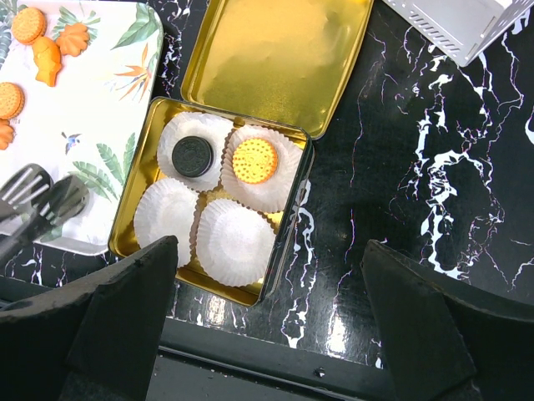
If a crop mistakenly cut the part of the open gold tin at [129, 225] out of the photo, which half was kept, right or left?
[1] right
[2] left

1

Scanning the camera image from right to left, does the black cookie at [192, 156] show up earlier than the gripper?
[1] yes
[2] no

2

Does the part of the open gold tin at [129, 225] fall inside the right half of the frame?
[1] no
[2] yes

1

